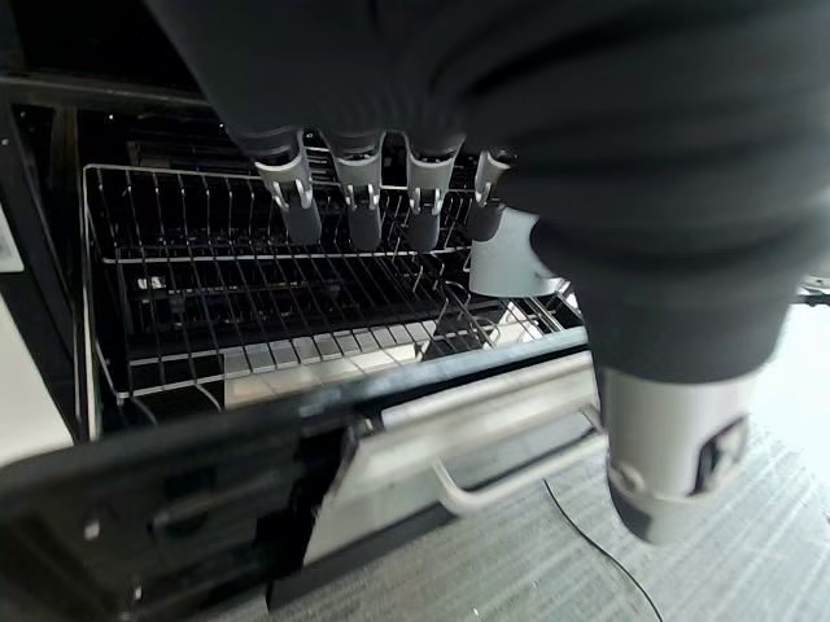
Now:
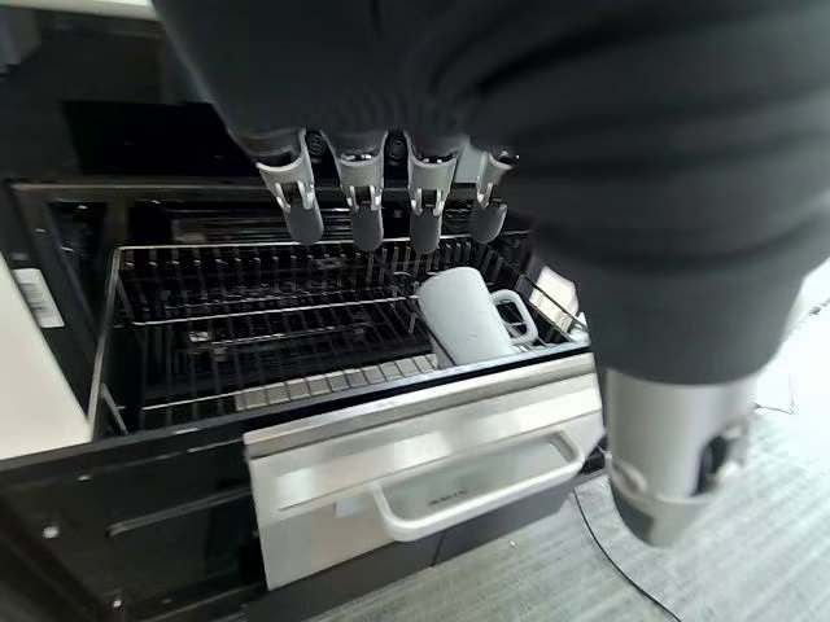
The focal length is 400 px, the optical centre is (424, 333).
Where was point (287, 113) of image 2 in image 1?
on the gripper
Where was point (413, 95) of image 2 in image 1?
on the gripper
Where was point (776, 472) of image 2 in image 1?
hidden
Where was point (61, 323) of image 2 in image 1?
[20, 263]
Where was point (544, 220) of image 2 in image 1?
on the gripper
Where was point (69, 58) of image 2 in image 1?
out of view
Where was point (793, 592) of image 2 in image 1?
[710, 541]
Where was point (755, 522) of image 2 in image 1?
hidden
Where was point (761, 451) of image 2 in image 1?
hidden
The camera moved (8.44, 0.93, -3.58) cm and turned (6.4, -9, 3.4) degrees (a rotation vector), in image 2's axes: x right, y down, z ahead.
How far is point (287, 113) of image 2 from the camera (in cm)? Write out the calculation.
Match in image 1: it moves with the camera, so can't triangulate
Depth by eye ≈ 7.3 cm
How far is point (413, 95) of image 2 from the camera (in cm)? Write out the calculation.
Match in image 1: it moves with the camera, so can't triangulate
Depth by eye ≈ 6.4 cm
